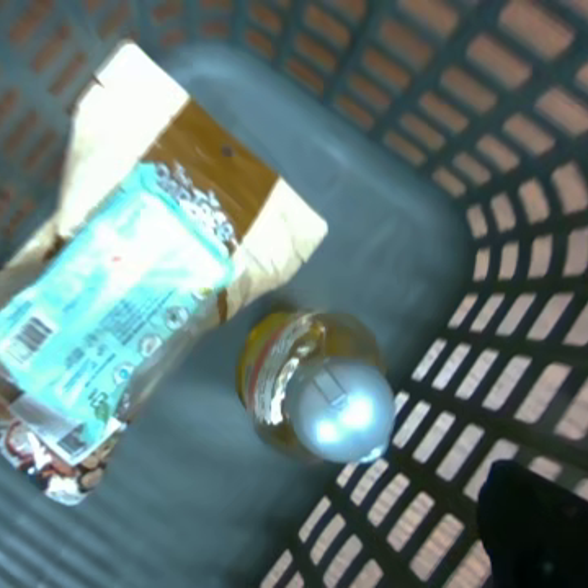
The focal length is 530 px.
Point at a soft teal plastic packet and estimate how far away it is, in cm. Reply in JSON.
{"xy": [123, 291], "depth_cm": 26.4}
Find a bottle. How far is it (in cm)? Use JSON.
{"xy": [314, 392], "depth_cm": 15.4}
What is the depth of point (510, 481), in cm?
8.6
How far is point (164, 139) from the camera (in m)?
0.279
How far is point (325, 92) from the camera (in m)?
0.298
